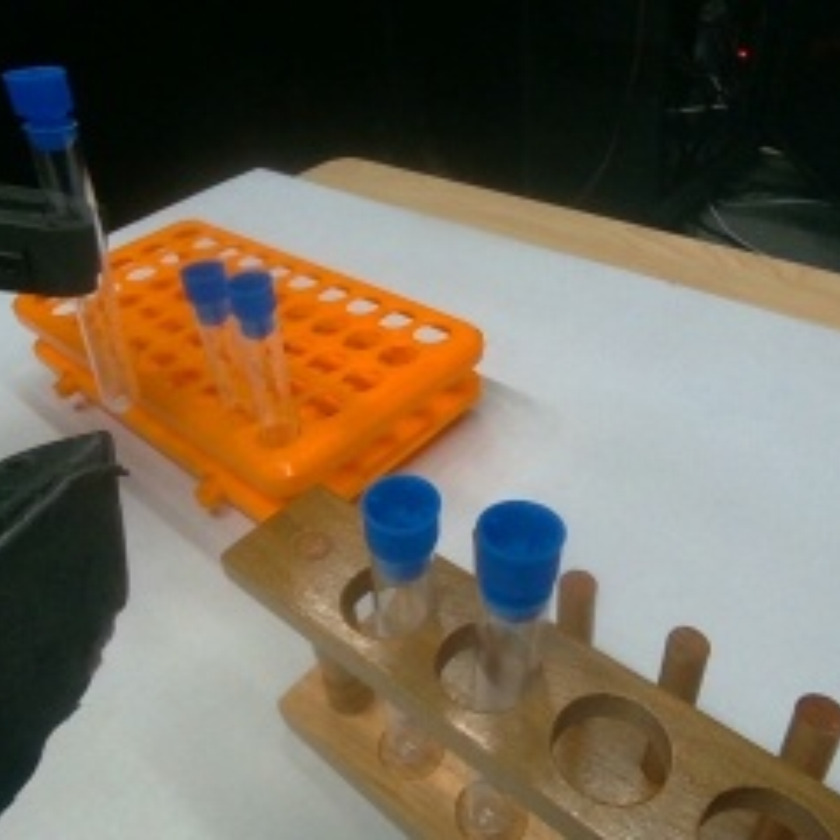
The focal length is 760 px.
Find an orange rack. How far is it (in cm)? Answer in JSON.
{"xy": [383, 355], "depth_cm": 33.6}
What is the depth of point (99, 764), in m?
0.248
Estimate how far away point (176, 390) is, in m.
0.330
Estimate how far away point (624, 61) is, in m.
1.453
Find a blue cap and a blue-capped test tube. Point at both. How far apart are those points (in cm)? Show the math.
Blue cap: at (523, 530), depth ≈ 14.6 cm
Blue-capped test tube: at (253, 299), depth ≈ 25.1 cm
Difference across the image ≈ 9.6 cm
Depth difference = 25.1 - 14.6 = 10.5 cm
Straight-line distance = sqrt(difference across the image^2 + depth difference^2) = sqrt(9.6^2 + 10.5^2) = 14.2 cm
